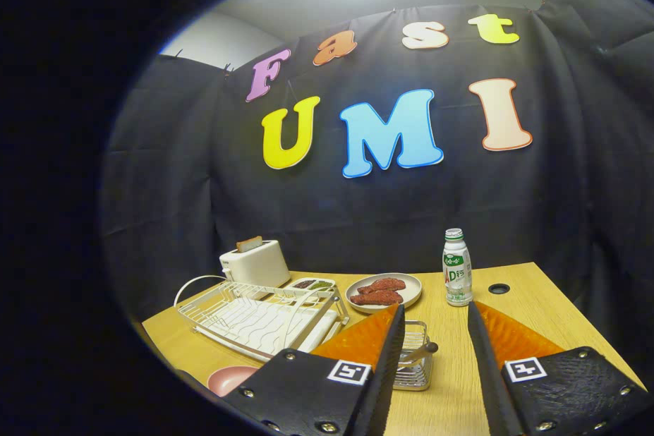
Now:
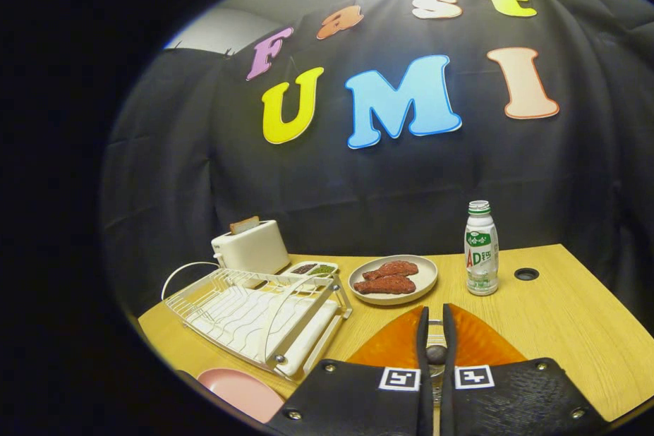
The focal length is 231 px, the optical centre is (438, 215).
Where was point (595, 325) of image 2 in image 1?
[553, 331]
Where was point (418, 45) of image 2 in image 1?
[406, 77]
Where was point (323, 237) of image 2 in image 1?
[320, 256]
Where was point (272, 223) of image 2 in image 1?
[275, 243]
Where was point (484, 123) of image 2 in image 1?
[463, 155]
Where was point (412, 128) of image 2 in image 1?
[400, 160]
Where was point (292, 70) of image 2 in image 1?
[290, 95]
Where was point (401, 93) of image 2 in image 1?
[390, 127]
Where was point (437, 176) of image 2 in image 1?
[422, 203]
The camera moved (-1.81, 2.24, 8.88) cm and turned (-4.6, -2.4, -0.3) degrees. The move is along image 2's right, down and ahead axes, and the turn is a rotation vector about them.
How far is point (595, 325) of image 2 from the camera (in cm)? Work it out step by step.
In image 1: (553, 331)
Lens distortion: too large to triangulate
Estimated depth: about 25.5 cm
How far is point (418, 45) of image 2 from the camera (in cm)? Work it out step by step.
In image 1: (406, 77)
Lens distortion: too large to triangulate
Estimated depth: about 54.5 cm
